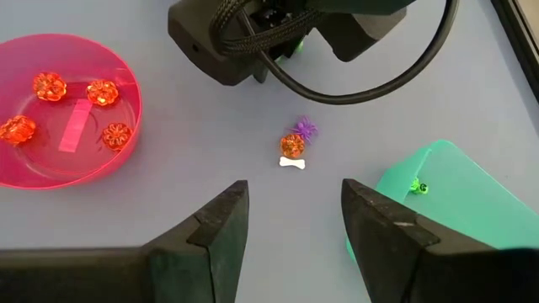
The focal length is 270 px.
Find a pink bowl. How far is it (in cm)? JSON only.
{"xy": [126, 114], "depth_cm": 24.5}
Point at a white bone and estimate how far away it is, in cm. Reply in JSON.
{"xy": [293, 162], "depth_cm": 26.5}
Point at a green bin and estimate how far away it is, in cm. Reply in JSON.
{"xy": [472, 202], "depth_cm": 27.1}
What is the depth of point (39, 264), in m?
0.035
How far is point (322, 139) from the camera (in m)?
0.284
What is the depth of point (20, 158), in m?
0.213
